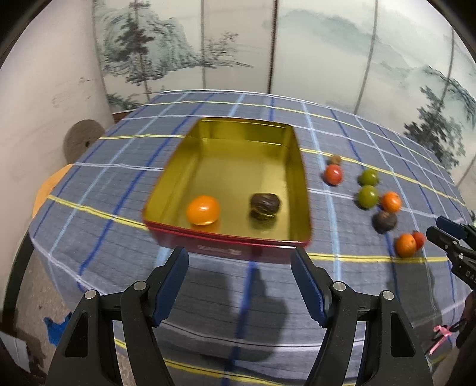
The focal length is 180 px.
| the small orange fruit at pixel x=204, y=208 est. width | 0.039 meters |
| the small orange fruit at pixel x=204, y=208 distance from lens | 0.204 meters |
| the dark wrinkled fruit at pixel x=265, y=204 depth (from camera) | 0.210 meters |
